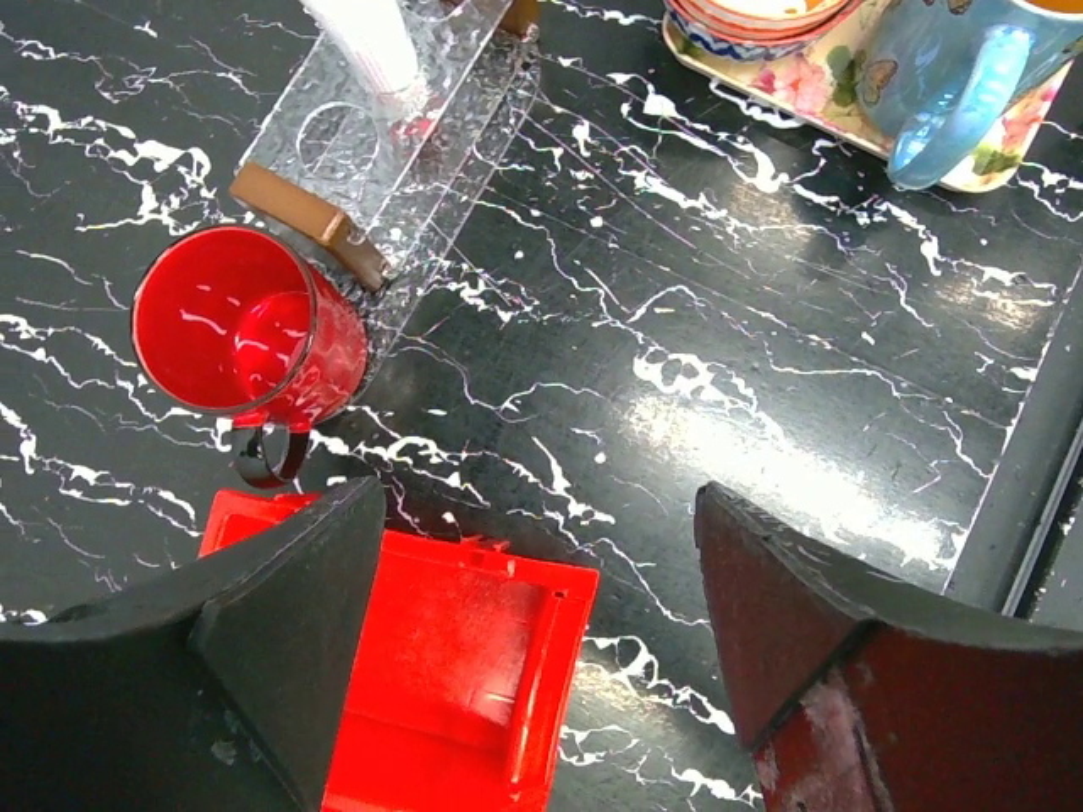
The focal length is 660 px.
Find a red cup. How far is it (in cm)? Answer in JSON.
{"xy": [246, 337], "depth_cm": 36.9}
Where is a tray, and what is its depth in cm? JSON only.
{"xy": [809, 85], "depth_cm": 37.9}
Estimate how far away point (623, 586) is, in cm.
36.0
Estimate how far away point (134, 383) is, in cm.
38.8
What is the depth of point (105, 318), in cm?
39.3
